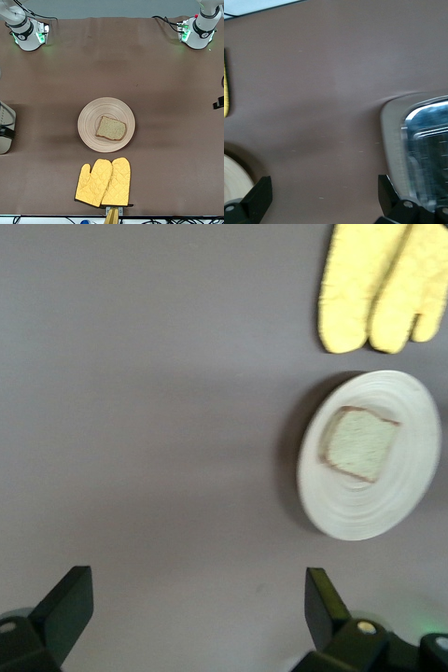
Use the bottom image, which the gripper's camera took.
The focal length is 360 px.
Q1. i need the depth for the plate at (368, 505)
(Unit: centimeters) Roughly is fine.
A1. I'd say 66 centimeters.

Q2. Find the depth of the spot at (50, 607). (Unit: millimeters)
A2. It's roughly 116 millimeters from the lens.

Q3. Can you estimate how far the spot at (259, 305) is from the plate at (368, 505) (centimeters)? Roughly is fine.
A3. 40 centimeters or so.

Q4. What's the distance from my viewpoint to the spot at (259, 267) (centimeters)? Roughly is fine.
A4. Its depth is about 51 centimeters.

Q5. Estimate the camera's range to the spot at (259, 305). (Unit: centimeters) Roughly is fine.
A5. Roughly 52 centimeters from the viewpoint.

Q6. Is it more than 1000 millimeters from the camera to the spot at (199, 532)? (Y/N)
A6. N.

